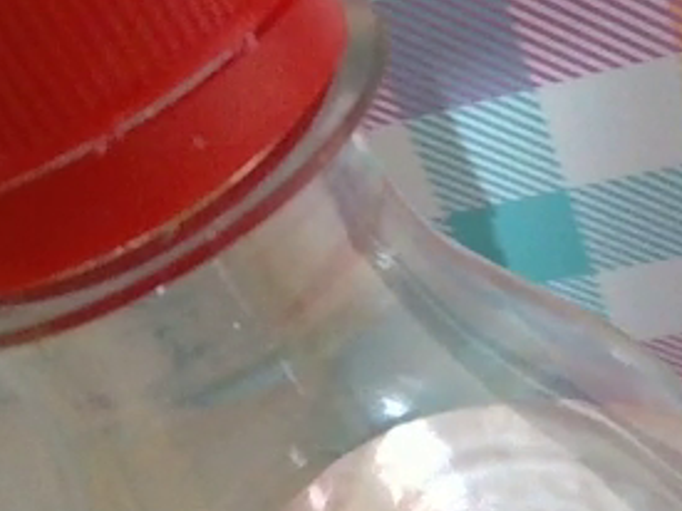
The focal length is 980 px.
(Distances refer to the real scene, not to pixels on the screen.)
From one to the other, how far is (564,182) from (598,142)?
0.129 ft

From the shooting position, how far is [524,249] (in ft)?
2.30

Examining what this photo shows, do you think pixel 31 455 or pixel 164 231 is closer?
pixel 164 231

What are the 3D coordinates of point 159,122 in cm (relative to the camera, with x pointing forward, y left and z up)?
(5.6, 1.0, 0.7)

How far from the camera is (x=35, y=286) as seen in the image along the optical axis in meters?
0.06

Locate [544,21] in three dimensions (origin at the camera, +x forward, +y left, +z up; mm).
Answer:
(565, -119, 137)

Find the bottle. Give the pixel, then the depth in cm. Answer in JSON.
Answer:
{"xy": [457, 494], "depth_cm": 6.4}

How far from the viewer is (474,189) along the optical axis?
2.185 ft

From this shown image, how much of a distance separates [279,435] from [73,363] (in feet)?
0.05

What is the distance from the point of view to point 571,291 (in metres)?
0.73

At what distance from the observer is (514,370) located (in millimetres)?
68

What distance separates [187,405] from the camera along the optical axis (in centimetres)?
6.4

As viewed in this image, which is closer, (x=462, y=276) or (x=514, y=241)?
(x=462, y=276)

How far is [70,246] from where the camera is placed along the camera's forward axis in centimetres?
5.7

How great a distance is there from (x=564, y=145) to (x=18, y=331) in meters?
0.60

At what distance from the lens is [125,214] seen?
0.06m

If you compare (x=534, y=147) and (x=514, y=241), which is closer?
(x=534, y=147)
